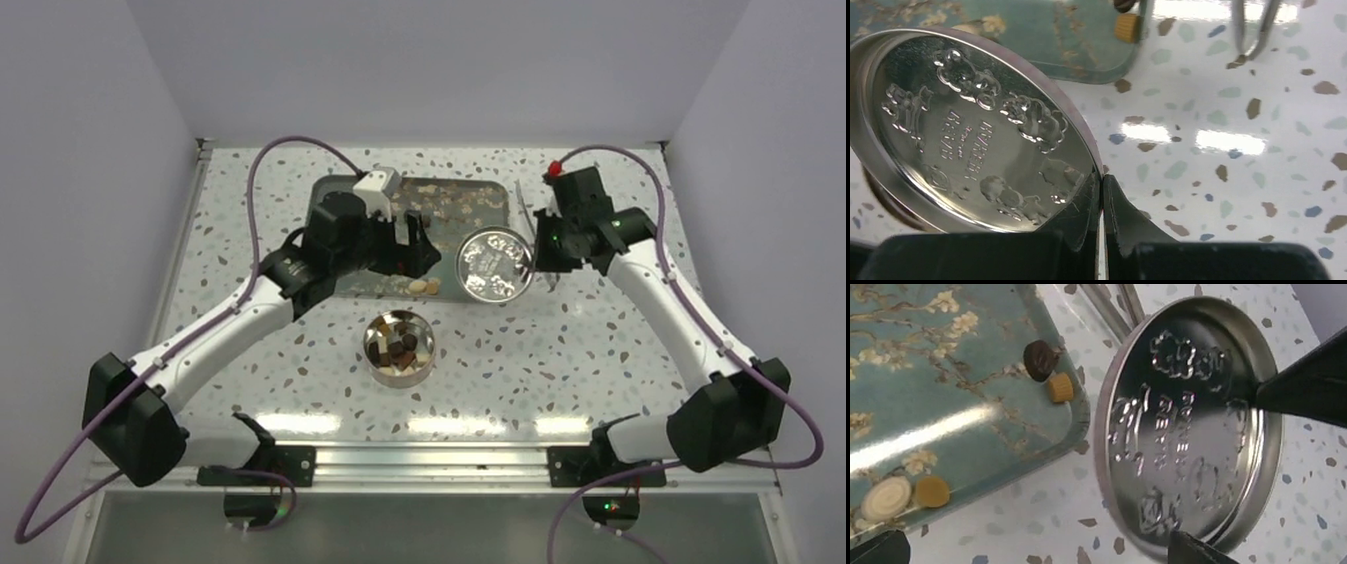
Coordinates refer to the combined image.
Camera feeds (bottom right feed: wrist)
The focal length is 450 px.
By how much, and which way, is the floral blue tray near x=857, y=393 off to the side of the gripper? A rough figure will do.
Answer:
left: 14 cm
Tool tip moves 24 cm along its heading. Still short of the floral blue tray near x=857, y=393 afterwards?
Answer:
no
